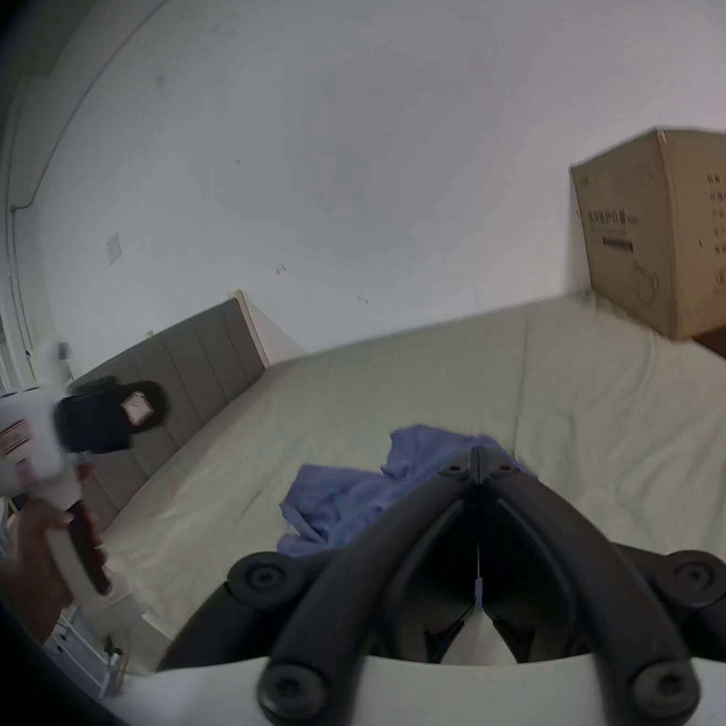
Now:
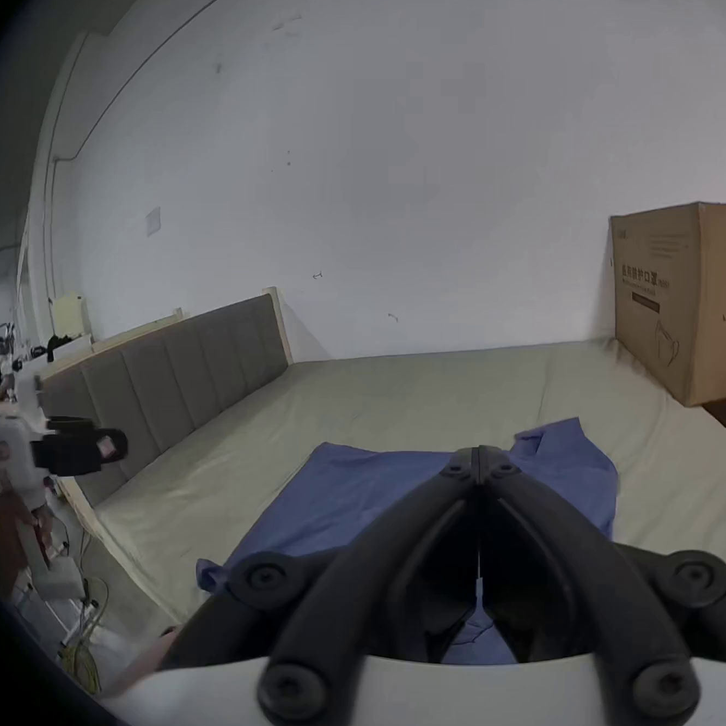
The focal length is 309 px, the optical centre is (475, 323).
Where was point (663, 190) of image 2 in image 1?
[620, 135]
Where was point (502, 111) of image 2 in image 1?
[445, 76]
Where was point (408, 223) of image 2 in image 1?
[364, 202]
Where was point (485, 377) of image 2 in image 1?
[463, 344]
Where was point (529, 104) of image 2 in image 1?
[472, 66]
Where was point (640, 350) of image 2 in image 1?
[619, 295]
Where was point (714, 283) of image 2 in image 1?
[685, 210]
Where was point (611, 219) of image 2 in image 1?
[572, 169]
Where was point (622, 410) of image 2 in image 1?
[610, 354]
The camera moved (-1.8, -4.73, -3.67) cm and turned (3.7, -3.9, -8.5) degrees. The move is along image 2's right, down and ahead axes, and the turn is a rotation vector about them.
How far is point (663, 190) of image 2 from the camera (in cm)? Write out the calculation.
Match in image 1: (620, 135)
Lens distortion: too large to triangulate
Depth ≈ 104.3 cm
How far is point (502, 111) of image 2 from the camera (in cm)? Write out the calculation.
Match in image 1: (445, 76)
Lens distortion: too large to triangulate
Depth ≈ 102.5 cm
